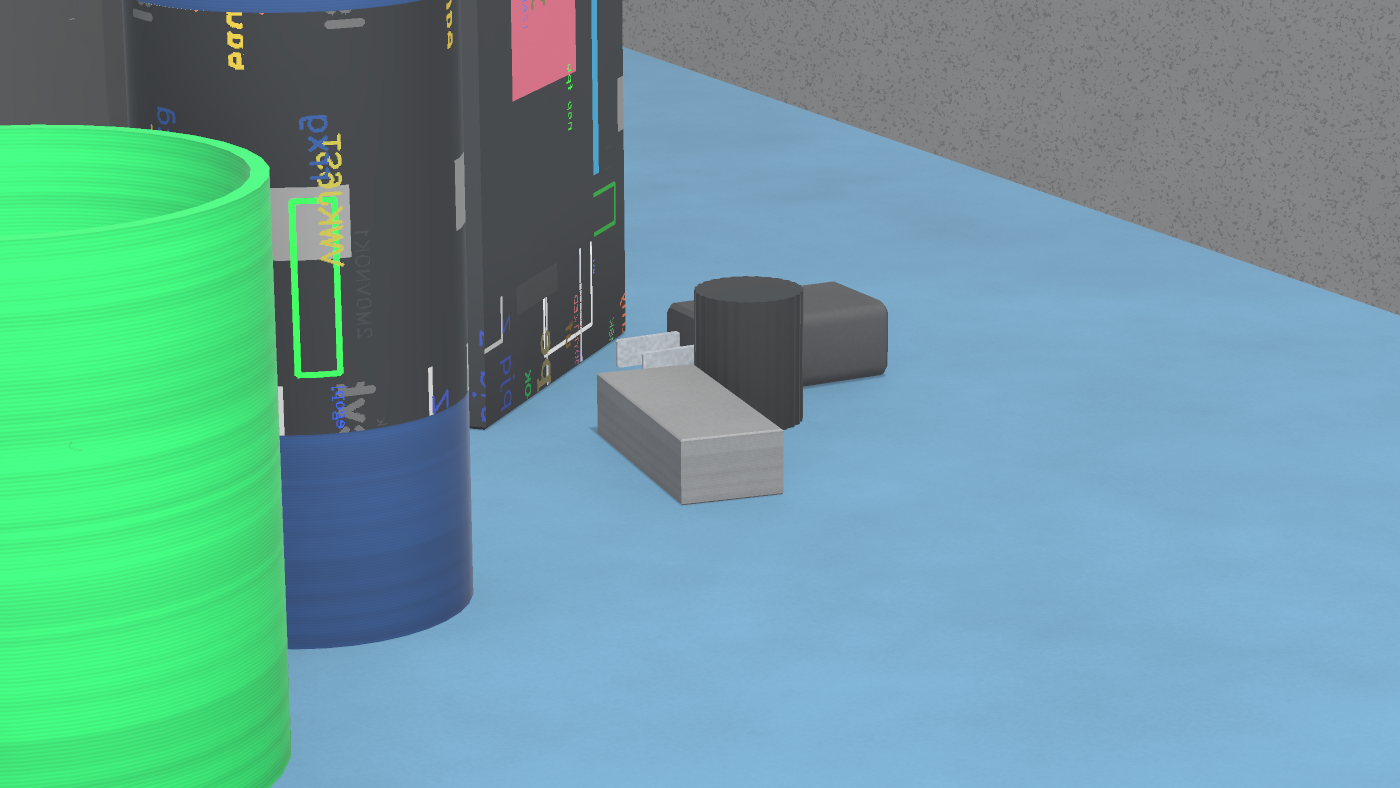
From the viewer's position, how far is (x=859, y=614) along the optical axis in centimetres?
64.3

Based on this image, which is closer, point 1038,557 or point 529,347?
point 1038,557

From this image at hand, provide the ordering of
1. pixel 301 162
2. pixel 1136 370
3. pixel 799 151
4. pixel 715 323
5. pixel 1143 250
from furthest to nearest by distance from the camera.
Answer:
pixel 799 151, pixel 1143 250, pixel 1136 370, pixel 715 323, pixel 301 162

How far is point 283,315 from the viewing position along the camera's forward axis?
0.609 meters

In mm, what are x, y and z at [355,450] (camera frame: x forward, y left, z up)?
(618, 61, -10)

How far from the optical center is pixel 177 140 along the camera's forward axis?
1.900ft

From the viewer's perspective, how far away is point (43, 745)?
0.529m

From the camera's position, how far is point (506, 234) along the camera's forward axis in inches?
29.96

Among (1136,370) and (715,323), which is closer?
(715,323)

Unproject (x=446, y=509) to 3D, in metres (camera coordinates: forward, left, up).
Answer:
(0.635, 0.046, -0.021)

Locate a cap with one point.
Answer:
[753,342]

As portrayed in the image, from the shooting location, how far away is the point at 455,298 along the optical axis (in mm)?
630

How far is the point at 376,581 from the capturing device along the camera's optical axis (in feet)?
2.054

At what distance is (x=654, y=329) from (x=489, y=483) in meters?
0.130

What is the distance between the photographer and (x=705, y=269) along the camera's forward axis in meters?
0.903

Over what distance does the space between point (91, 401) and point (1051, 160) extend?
281.3cm

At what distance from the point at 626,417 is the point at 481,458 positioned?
3.2cm

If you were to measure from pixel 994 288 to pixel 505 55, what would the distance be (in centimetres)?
18.1
